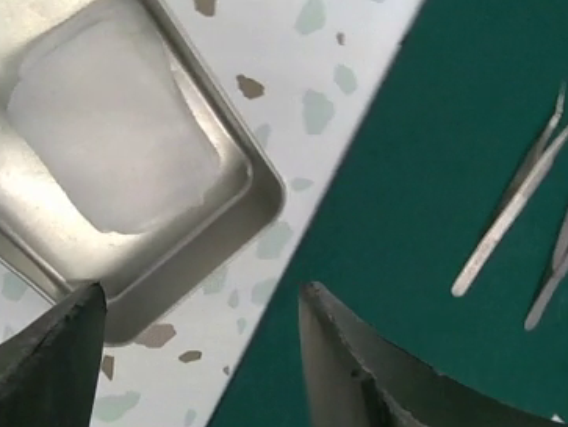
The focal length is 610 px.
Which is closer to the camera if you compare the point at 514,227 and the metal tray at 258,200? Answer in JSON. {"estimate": "metal tray at 258,200"}
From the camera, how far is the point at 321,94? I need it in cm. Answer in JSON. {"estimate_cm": 24.6}
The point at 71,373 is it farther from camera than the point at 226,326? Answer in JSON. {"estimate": false}
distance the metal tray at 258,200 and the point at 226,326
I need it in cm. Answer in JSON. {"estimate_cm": 6.2}
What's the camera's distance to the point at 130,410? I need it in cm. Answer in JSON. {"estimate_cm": 26.2}
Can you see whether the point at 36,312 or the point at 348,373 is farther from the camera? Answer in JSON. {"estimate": "point at 36,312"}
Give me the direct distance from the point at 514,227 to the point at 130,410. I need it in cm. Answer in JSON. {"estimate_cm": 21.1}
